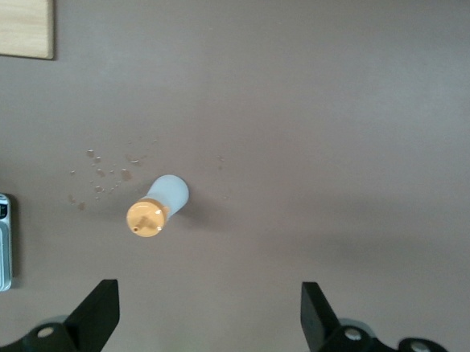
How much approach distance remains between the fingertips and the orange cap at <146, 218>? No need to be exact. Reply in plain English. Along the gripper's pointing direction, the orange cap at <146, 218> lies ahead of the fingertips by 272 millimetres.
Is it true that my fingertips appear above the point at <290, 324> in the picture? Yes.
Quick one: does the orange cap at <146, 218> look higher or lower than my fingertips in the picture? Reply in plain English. The orange cap at <146, 218> is higher in the picture.
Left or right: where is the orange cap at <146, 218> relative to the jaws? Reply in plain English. Relative to the gripper, the orange cap at <146, 218> is on the left.
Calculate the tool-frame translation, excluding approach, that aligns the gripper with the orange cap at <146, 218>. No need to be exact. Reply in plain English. To line the gripper up with the orange cap at <146, 218> in its own frame, it should move 107 millimetres left and 34 millimetres down.
